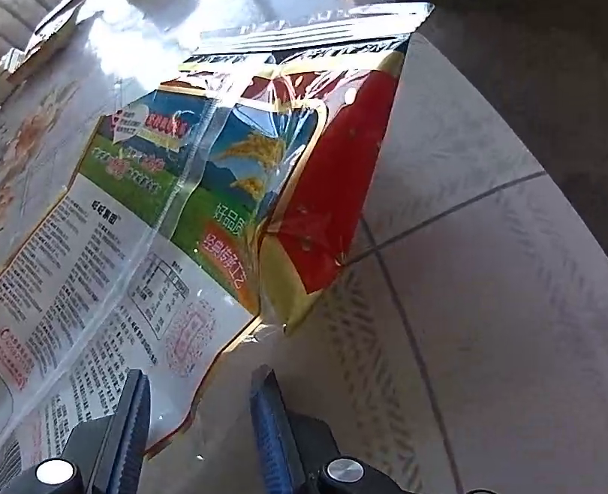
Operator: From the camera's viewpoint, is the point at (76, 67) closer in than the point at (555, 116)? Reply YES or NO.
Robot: YES
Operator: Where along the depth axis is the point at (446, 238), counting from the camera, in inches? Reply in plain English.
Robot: The estimated depth of the point at (446, 238) from the camera is 4.0 inches.
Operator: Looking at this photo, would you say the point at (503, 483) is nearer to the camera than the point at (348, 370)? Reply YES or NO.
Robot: YES
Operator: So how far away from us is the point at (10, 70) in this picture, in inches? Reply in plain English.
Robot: The distance from the camera to the point at (10, 70) comes out to 16.3 inches.
